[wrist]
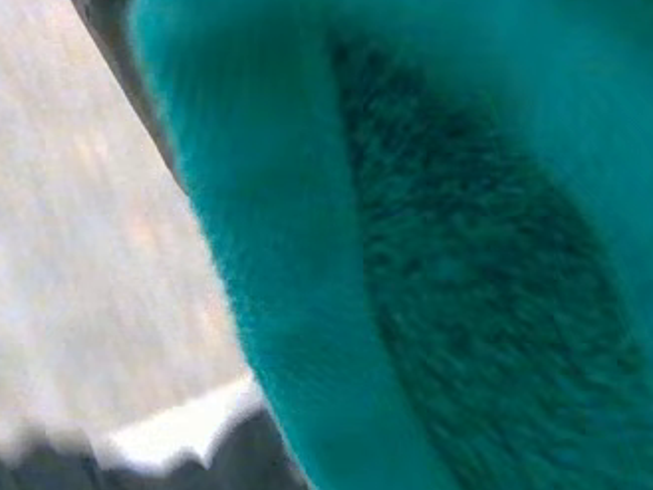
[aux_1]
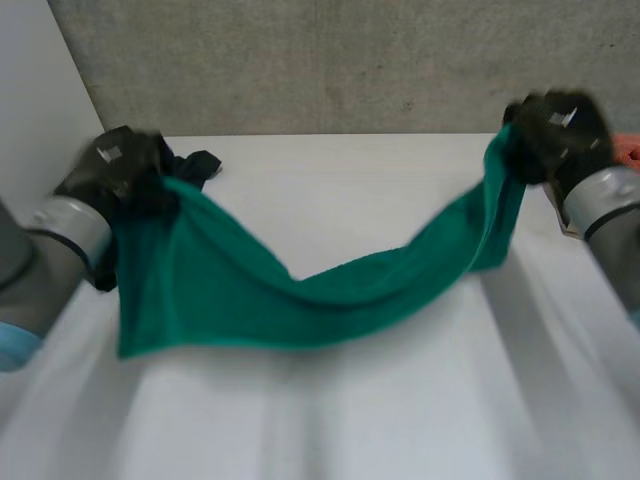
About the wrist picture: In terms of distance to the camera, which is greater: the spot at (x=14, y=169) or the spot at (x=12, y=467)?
spot at (x=14, y=169)
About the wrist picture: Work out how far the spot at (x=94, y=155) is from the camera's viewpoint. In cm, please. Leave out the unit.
61.8
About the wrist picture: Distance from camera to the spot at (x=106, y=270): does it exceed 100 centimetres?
Nope.
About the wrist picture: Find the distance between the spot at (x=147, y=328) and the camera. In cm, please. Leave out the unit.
64.8
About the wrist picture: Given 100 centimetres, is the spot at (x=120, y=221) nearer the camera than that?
Yep.
